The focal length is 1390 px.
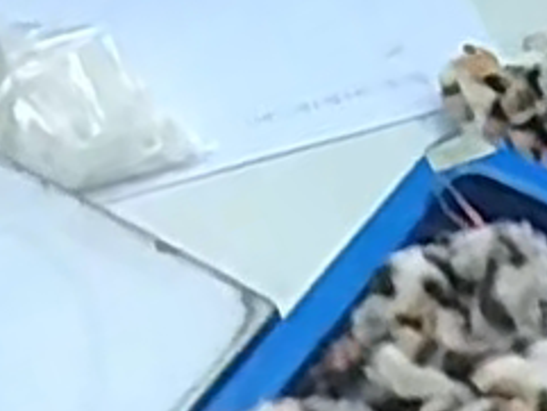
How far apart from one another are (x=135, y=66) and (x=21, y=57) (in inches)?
3.15

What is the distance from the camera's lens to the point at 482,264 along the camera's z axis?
51.9 cm

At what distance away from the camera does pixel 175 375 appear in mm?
532

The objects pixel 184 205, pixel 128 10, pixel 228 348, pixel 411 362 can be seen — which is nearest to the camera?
pixel 411 362

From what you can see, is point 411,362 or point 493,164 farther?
point 493,164

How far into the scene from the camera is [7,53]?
0.740 metres

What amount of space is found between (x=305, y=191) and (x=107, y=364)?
0.230 metres

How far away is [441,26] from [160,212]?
8.24 inches

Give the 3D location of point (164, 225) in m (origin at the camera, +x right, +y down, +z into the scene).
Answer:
(-0.055, 0.010, 0.721)

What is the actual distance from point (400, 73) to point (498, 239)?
28.4 cm

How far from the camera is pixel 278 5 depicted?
0.834 meters

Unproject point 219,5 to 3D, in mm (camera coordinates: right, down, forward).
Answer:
(-33, -120, 838)

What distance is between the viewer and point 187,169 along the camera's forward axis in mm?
745

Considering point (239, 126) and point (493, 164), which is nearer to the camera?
point (493, 164)

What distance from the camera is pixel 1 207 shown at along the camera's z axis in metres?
0.587

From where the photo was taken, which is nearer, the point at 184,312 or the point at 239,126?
the point at 184,312

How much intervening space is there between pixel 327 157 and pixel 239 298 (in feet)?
0.710

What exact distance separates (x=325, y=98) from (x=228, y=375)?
0.952 ft

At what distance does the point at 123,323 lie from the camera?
0.548 meters

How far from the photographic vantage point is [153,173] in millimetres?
740

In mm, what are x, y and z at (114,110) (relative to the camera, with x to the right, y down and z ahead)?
(-82, -50, 734)

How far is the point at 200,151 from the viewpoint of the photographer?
75.3 cm

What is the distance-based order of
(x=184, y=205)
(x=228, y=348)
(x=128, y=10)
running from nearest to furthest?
(x=228, y=348), (x=184, y=205), (x=128, y=10)
